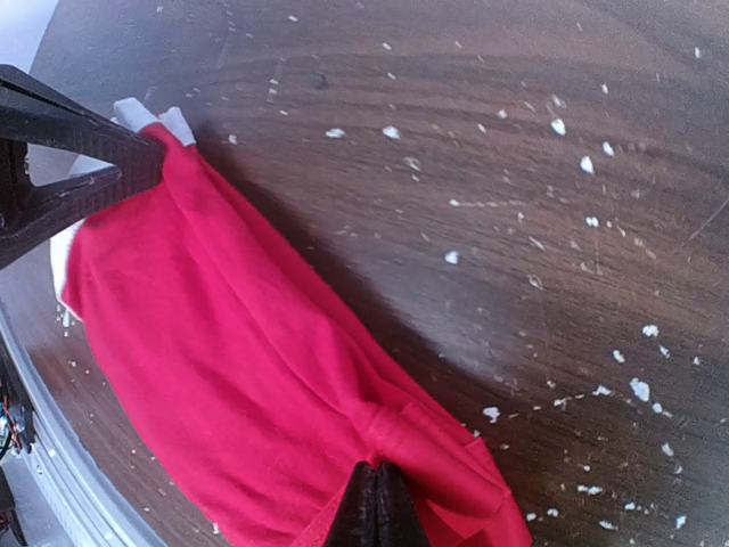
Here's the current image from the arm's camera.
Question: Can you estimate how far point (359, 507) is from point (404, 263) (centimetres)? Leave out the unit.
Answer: 6.3

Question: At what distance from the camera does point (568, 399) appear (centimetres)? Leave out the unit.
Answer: 8.5

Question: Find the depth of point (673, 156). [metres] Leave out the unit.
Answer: 0.074

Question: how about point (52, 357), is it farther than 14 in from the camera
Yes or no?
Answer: No

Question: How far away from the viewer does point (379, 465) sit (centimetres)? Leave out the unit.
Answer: 8.9

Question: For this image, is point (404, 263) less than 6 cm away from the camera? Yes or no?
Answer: No

